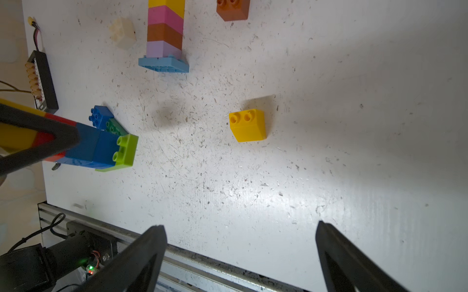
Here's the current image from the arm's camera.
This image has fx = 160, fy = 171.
To place the white brick @ <122, 33> at the loose yellow brick @ <248, 124>, the robot would have to move it horizontally to the right in the image.
Toward the white brick @ <122, 33>, the loose yellow brick @ <248, 124> must move in the image in this vertical direction: up.
the loose yellow brick @ <248, 124> is the destination; in depth from the camera, the white brick @ <122, 33> goes closer
